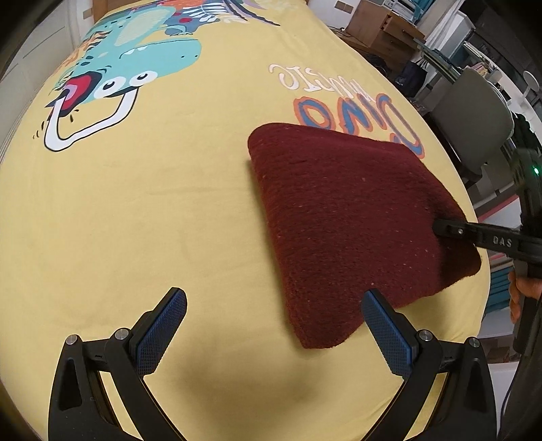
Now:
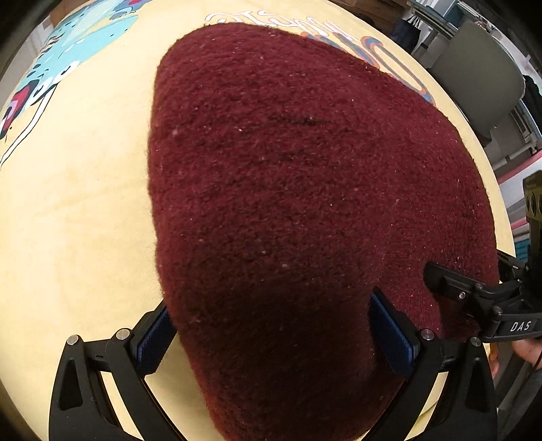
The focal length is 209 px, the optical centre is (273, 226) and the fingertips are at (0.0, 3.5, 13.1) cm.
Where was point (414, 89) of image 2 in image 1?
[409, 145]
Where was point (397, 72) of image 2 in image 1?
[398, 129]
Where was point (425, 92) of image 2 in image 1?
[418, 144]
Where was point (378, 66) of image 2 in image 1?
[386, 128]
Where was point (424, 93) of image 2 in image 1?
[417, 146]
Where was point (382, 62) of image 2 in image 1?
[389, 121]
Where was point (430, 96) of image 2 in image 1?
[421, 148]
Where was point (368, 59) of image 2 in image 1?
[379, 121]
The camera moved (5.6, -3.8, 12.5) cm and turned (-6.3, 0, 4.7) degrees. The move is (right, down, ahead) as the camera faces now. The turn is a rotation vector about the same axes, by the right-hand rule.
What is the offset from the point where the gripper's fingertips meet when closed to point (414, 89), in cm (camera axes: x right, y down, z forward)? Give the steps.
In image 1: (409, 145)
Lens distortion: too large to triangulate
Depth by eye ≈ 14.9 cm
Right of the camera ≈ 15.2 cm
Down from the camera ≈ -14.7 cm
Offset = (right, down, depth) - fingertips = (15.2, -14.7, 14.9) - (0.0, 3.5, 13.1) = (15.2, -18.2, 1.8) cm
Is that point where the fingertips would close? no
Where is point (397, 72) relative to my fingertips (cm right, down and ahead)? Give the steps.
In image 1: (398, 129)
Lens distortion: too large to triangulate
Depth by eye ≈ 15.4 cm
Right of the camera ≈ 13.8 cm
Down from the camera ≈ -17.2 cm
Offset = (right, down, depth) - fingertips = (13.8, -17.2, 15.4) - (0.0, 3.5, 13.1) = (13.8, -20.7, 2.3) cm
Is that point where the fingertips would close? no
